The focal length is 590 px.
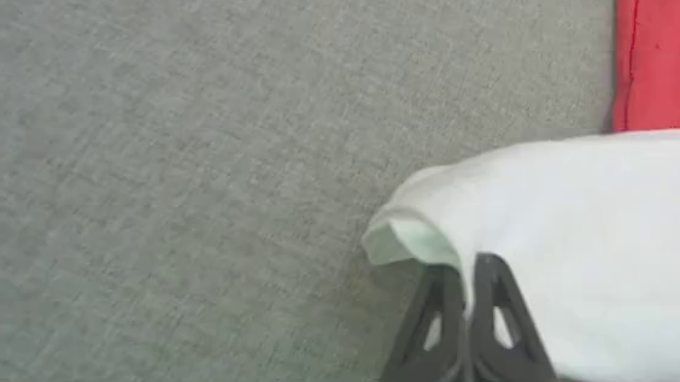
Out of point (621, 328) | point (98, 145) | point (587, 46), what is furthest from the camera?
point (587, 46)

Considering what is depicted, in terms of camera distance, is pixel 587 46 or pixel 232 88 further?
pixel 587 46

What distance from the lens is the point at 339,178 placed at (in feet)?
0.520

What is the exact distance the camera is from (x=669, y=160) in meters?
0.163

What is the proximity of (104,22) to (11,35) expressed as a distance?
0.072 ft

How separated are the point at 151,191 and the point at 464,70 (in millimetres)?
106

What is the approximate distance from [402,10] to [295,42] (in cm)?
4.4

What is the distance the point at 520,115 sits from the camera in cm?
19.0

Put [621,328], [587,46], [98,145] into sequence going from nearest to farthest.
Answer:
[621,328] → [98,145] → [587,46]

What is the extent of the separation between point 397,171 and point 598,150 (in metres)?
0.058

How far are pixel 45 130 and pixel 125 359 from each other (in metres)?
0.059

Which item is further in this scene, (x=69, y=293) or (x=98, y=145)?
(x=98, y=145)

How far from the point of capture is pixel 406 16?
20.4 centimetres

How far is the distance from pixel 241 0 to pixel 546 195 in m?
0.109

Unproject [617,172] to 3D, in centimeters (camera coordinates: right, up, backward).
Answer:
(7.8, 0.6, -15.6)

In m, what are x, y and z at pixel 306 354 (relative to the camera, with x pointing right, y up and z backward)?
(-0.007, -0.036, -0.132)

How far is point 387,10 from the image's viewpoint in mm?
203

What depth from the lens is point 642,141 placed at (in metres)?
0.166

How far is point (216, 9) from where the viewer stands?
18.5 centimetres

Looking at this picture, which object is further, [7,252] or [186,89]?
[186,89]

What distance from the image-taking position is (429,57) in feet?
0.639

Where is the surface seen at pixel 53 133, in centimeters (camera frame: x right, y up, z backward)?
(-6.5, 1.3, -15.0)

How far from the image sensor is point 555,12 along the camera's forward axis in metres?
0.233
